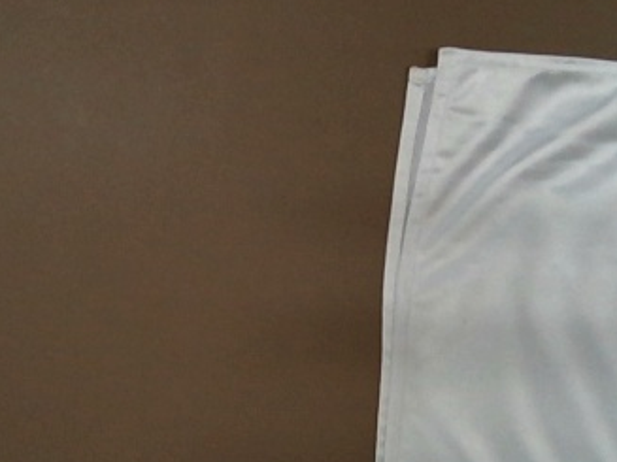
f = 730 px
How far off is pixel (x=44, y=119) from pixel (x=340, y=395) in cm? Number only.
29.4
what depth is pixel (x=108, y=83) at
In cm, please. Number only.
51.6
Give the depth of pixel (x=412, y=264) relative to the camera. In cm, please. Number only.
53.9
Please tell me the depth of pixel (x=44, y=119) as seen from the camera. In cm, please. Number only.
51.6
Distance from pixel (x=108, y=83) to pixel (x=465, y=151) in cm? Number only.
25.9
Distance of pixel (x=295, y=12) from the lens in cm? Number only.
51.8
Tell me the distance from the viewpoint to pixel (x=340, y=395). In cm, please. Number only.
54.7
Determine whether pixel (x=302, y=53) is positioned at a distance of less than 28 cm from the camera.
Nope
